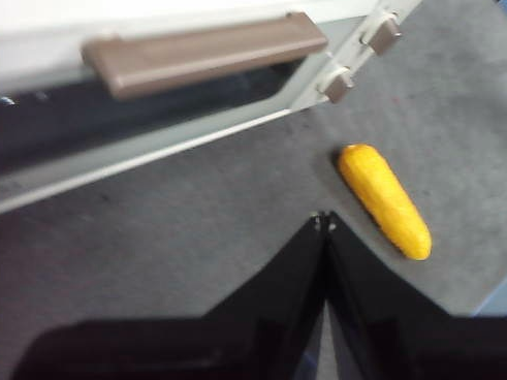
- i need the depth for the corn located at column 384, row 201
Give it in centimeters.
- Close to 47.2 centimeters.
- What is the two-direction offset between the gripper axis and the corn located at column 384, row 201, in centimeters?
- The gripper should go 5.9 centimeters right and 16.0 centimeters down.
